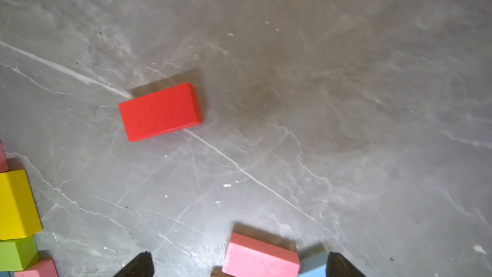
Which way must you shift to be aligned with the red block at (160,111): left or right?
left
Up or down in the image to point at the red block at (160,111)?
up
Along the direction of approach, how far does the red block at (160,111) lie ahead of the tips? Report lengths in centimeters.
~8.1 centimeters
